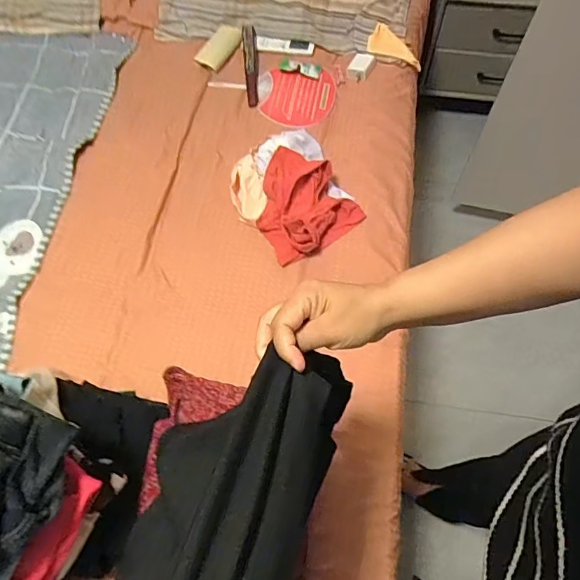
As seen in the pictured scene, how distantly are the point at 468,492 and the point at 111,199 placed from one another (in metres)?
1.027

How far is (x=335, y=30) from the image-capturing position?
49.38 inches

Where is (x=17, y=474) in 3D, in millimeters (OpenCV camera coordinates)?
(-294, 199, 496)

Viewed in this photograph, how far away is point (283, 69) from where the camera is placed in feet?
4.040

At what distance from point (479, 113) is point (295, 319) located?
68.81 inches

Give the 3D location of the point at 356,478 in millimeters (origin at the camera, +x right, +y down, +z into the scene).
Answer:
(104, 296, 723)

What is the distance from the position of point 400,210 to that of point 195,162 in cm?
48.2

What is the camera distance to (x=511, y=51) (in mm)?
1570

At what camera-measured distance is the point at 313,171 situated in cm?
96.0

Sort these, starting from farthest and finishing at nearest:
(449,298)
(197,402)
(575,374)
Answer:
(575,374) > (197,402) > (449,298)

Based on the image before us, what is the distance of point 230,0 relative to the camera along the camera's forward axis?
1.317m

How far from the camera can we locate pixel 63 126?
1149mm

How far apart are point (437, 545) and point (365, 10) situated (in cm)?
138.7

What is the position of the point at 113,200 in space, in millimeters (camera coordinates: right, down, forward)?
(-394, -199, 1027)

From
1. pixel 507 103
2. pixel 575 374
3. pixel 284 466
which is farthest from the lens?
pixel 575 374

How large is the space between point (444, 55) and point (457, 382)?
1.129 meters

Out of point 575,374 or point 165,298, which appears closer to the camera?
point 165,298

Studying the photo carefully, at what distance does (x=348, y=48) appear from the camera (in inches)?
48.89

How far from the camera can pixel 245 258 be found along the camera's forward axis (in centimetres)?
94.7

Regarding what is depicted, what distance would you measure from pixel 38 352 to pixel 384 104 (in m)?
0.937

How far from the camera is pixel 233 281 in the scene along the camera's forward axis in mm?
930

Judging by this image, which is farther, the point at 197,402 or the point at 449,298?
the point at 197,402
